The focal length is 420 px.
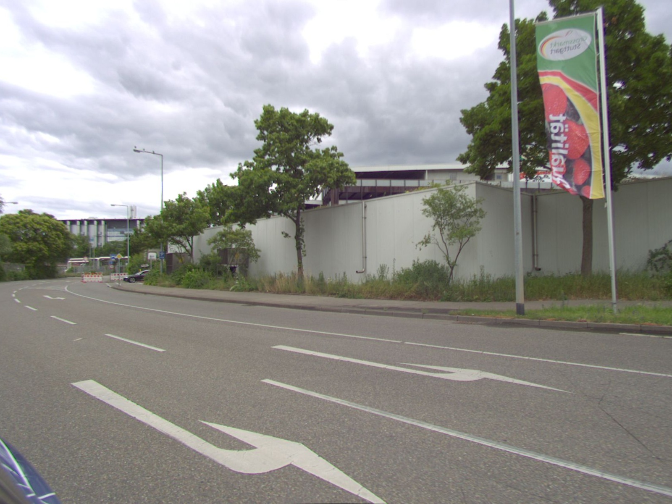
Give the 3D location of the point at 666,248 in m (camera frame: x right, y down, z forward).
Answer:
(12.55, -0.14, 15.65)

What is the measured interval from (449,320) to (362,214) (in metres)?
10.6

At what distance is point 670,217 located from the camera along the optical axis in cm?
1563

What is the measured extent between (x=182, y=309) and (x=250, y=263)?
13.9m

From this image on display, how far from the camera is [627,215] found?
16.7 metres

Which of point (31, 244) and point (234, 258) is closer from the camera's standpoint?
point (234, 258)

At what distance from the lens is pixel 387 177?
7955cm

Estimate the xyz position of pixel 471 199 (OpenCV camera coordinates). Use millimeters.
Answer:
(5349, -2010, 16439)

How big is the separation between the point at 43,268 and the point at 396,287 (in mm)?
84912

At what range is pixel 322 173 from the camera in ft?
67.6

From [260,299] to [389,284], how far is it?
5.89 meters

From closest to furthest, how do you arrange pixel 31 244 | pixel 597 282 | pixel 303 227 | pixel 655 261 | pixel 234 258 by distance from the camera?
pixel 597 282 → pixel 655 261 → pixel 303 227 → pixel 234 258 → pixel 31 244

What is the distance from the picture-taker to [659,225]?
15907mm

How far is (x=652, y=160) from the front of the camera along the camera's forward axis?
54.3ft

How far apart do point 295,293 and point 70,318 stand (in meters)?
9.45

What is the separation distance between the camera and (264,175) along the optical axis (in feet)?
65.6

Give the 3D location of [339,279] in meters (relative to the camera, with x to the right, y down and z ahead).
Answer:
(0.14, 1.21, 18.56)

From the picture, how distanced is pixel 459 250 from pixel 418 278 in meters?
1.98

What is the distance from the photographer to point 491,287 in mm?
15128

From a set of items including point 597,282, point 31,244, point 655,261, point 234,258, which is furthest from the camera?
point 31,244

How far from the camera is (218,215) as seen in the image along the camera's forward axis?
168 ft

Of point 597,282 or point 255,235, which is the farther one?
point 255,235

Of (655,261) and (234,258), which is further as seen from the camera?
(234,258)
